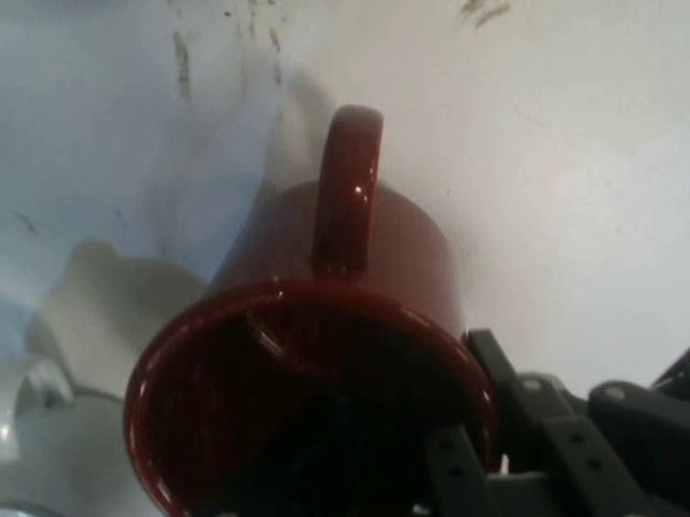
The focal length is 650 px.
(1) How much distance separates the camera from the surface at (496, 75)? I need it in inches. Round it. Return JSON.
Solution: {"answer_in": 9}
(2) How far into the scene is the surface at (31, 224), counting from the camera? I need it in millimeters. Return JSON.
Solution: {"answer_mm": 251}
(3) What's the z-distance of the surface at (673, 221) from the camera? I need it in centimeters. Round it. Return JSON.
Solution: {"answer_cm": 26}
